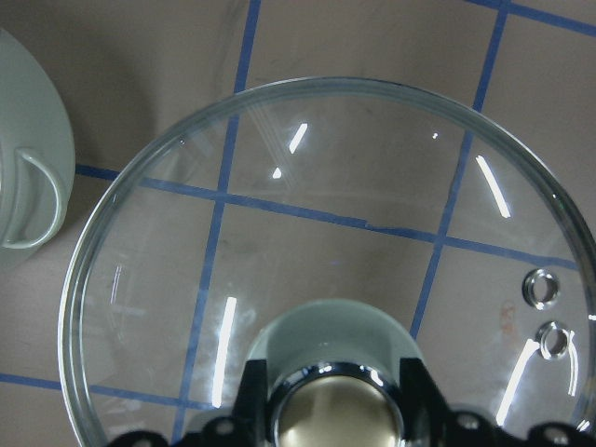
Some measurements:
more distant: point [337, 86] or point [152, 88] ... Point [152, 88].
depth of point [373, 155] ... 390 mm.
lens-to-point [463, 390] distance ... 421 mm.
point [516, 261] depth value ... 420 mm.
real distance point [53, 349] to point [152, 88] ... 294 mm.
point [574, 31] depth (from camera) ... 427 mm.
